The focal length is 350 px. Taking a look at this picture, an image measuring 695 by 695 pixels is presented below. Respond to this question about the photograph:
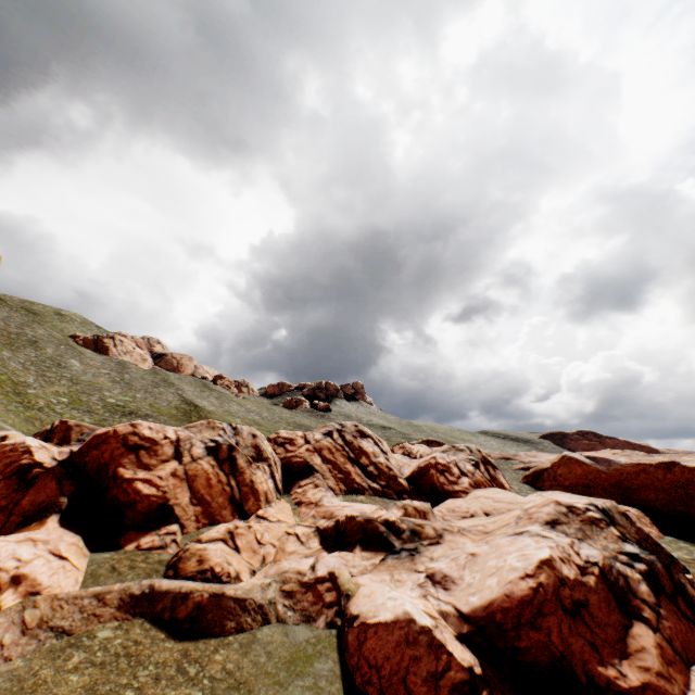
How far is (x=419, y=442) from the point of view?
215 ft

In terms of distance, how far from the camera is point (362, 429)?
44.7 meters

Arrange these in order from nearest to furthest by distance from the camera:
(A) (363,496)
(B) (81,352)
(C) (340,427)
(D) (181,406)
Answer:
(A) (363,496)
(C) (340,427)
(D) (181,406)
(B) (81,352)

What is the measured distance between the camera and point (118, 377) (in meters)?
62.9

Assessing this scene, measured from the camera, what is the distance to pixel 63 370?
55188 millimetres

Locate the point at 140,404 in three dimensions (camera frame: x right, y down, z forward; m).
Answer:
(-31.63, 8.72, 53.12)

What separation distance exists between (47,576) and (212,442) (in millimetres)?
12640

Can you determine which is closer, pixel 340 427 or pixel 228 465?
pixel 228 465

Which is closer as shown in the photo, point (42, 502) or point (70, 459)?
point (42, 502)

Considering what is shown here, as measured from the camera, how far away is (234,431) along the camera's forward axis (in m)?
31.6

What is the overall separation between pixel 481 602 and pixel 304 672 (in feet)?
25.4

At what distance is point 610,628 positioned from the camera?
14117mm

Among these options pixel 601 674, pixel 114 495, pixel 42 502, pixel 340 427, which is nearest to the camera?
pixel 601 674

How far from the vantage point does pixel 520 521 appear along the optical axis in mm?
21141

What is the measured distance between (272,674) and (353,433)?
30.9 metres

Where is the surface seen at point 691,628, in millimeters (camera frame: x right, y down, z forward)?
(15006, 12256, 15172)

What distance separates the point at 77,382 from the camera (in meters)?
53.2

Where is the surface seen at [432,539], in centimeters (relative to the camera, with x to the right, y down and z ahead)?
(556, 1250, 2267)

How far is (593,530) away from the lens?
61.3ft

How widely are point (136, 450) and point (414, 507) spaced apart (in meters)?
21.4

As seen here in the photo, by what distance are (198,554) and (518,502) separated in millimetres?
29329

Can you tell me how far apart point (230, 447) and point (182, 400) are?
3804 cm

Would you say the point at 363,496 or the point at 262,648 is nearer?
the point at 262,648
